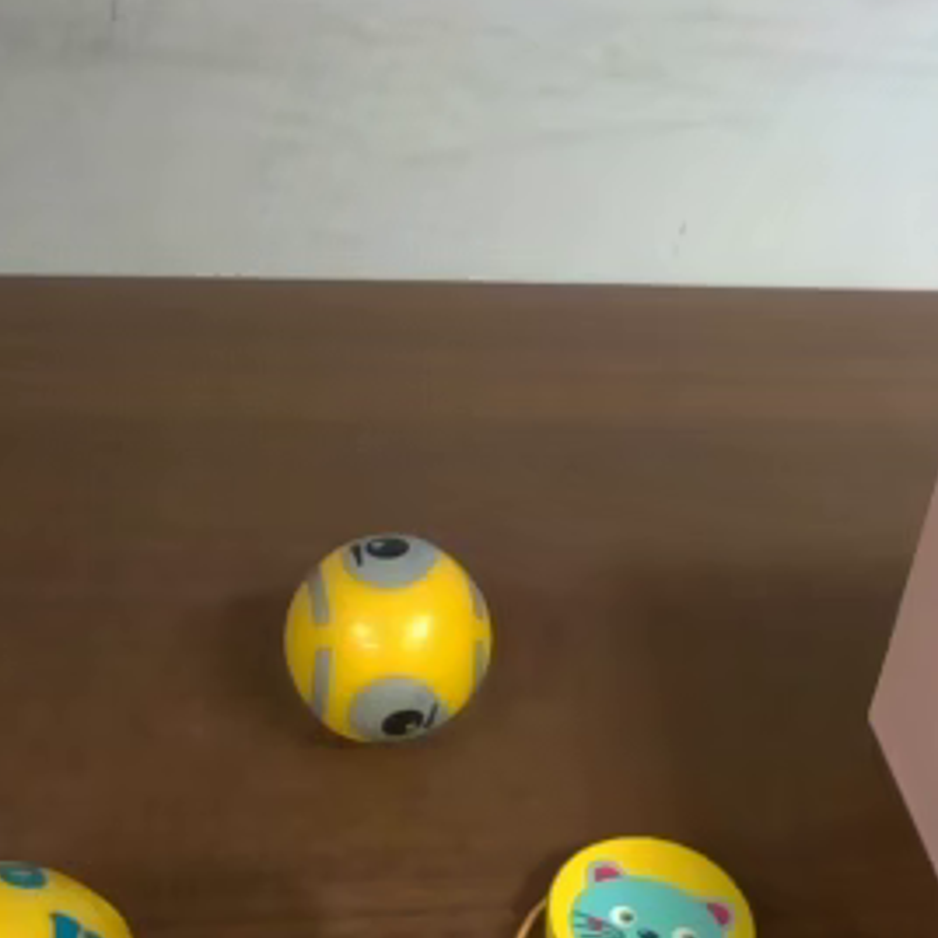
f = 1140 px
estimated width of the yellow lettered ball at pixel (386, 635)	0.057 meters.
